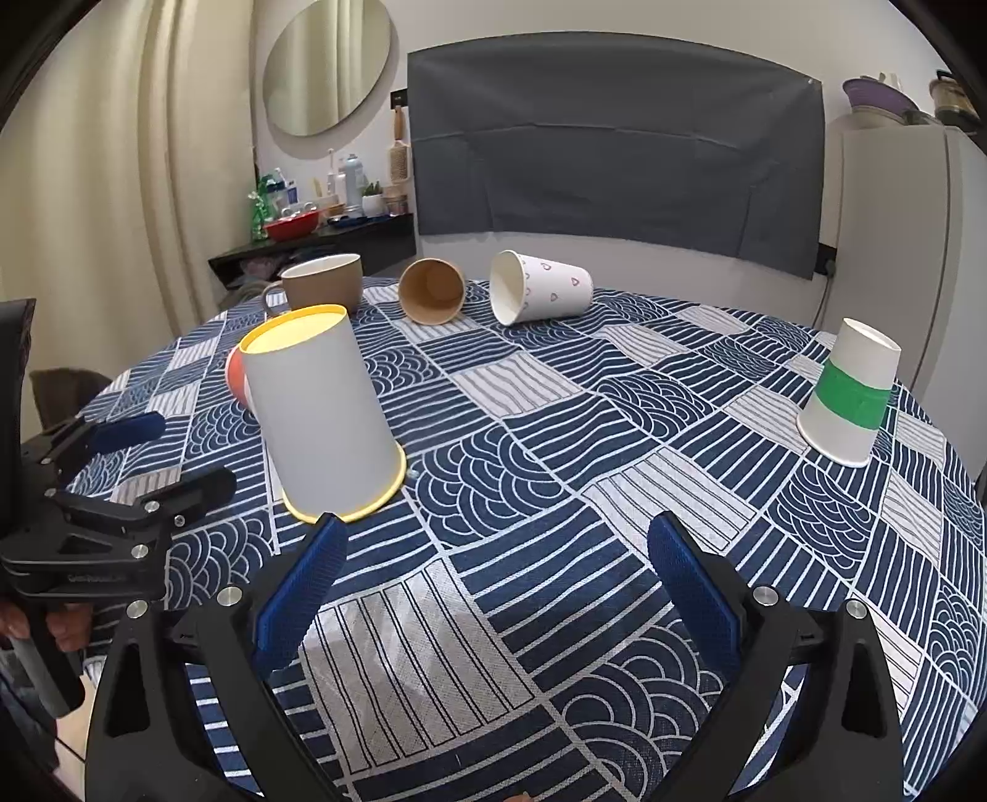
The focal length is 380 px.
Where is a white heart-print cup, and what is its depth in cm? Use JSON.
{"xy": [529, 288], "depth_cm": 33.2}
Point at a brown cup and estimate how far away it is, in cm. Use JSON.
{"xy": [330, 279], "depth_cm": 37.1}
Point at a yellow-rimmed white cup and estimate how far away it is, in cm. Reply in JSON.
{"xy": [337, 458], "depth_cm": 16.3}
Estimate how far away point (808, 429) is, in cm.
20.8
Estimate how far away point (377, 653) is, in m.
0.118
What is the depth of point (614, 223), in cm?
85.0
